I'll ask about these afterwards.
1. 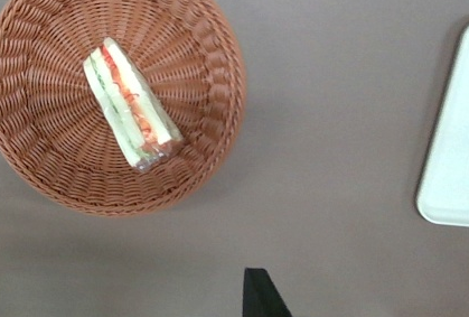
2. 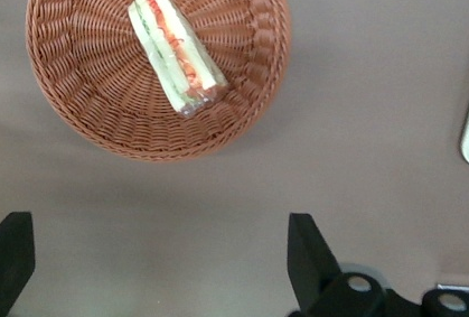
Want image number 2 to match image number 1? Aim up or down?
up

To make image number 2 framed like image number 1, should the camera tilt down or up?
up

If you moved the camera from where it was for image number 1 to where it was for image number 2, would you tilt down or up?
down

